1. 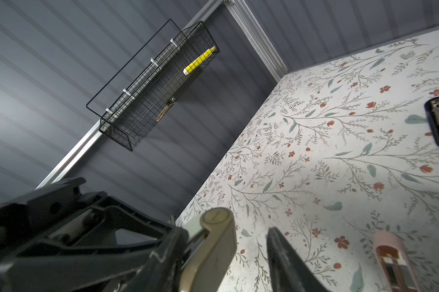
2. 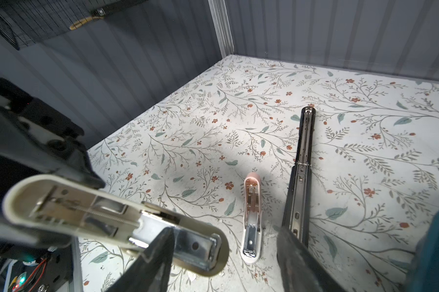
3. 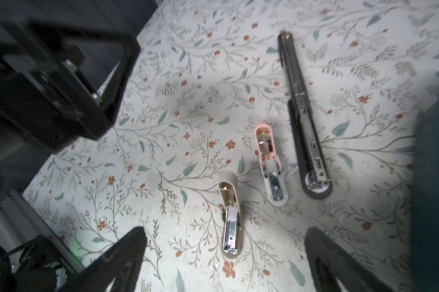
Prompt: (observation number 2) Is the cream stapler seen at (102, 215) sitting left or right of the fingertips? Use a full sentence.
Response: To grasp the cream stapler seen at (102, 215), the jaws have to slide left.

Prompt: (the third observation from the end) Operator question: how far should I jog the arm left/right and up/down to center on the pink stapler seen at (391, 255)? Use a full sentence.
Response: To face the pink stapler seen at (391, 255) head-on, the hand should translate 15.5cm right and 6.8cm down.

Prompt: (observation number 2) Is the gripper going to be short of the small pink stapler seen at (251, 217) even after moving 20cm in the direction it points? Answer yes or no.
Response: No.

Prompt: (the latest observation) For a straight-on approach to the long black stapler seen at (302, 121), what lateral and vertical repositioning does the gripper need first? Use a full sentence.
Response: Lining the jaws up with the long black stapler seen at (302, 121) requires a translation of 11.4cm right and 0.5cm up.

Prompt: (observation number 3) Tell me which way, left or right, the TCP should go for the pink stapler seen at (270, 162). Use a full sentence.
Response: For alignment with the pink stapler seen at (270, 162), the direction of travel is right.

